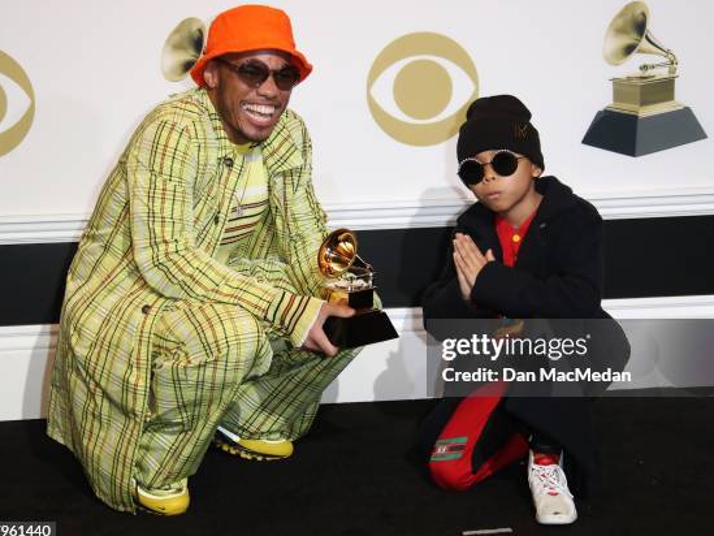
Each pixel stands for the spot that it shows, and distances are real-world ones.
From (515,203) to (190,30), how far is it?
4.19ft

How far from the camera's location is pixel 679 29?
4.01 meters

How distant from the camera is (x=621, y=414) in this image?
384cm

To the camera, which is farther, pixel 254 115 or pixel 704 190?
pixel 704 190

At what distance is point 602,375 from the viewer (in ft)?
10.9

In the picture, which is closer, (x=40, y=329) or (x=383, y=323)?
(x=383, y=323)

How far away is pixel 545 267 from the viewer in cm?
325

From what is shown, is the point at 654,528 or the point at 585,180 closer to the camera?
the point at 654,528

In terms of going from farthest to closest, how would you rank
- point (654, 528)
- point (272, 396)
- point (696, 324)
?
point (696, 324)
point (272, 396)
point (654, 528)

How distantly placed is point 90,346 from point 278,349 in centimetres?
53

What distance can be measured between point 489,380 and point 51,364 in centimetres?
153

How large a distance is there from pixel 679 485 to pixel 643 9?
1691 millimetres

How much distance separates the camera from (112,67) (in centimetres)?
379

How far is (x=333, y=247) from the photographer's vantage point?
3.26 meters

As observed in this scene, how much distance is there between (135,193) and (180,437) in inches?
26.4

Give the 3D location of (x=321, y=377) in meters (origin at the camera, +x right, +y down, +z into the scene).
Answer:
(-0.11, 0.33, 3.49)

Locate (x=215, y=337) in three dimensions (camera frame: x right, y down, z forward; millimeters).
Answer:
(-370, 182, 2998)

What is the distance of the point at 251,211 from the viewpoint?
3.41m

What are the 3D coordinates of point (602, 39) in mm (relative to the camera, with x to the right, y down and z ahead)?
(852, -791, 3976)

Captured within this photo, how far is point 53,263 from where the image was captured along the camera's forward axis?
3.92m

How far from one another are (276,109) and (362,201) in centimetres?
85

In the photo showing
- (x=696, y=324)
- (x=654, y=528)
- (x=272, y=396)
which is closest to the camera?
(x=654, y=528)

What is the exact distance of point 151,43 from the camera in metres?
3.79
